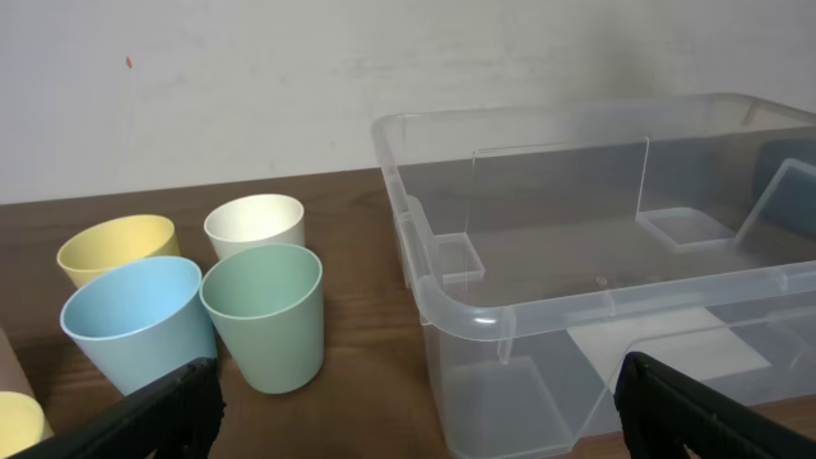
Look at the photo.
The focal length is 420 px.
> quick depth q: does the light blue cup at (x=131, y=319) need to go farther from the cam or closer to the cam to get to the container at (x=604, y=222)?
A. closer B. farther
B
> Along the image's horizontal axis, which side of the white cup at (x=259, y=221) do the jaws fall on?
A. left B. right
B
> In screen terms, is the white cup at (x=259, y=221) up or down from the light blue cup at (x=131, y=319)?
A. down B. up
B
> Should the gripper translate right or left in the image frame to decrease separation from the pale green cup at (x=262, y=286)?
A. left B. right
A
